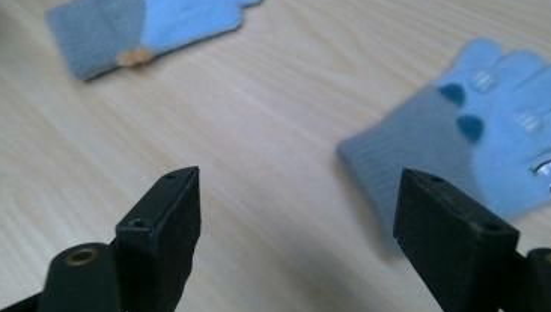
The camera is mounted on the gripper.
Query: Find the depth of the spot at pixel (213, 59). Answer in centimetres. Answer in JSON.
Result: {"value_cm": 19.6}
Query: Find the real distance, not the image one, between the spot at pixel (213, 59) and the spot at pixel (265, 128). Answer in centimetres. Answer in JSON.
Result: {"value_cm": 5.8}
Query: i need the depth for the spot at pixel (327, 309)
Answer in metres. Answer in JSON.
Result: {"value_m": 0.135}
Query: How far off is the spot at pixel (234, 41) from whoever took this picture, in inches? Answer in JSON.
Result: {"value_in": 7.9}
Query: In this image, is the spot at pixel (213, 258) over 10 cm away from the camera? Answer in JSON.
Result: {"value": true}
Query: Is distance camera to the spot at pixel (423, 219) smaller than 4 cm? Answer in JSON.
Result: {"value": false}
